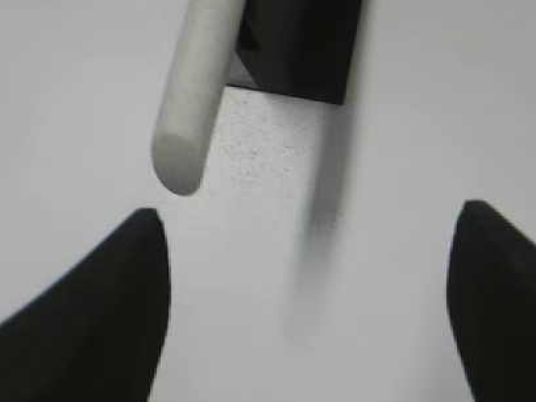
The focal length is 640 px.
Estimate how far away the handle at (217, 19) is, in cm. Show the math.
Physical span ≈ 1.9 cm
Endpoints: (186, 11), (239, 25)
Span in pixels = √((239 − 186)² + (25 − 11)²) = 55 px
Distance = focal length × physical span ÷ span in pixels = 640 × 1.9 ÷ 55 = 22.1 cm
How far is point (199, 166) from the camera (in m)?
0.216
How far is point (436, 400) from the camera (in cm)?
32.4
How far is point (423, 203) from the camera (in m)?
0.346
